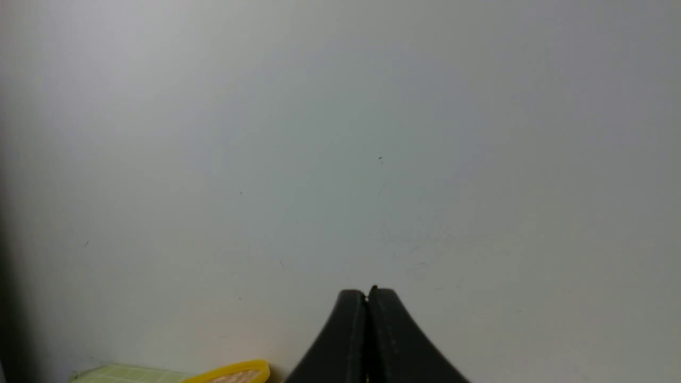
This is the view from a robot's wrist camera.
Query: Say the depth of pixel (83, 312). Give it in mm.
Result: Around 1014 millimetres
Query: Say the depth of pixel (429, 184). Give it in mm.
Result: Around 662 millimetres
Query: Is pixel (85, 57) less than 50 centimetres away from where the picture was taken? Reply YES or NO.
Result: NO
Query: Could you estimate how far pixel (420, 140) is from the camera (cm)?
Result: Around 65.2 centimetres
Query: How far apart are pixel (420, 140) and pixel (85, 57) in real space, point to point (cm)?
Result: Around 59.8 centimetres
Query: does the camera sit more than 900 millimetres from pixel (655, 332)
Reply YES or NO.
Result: NO
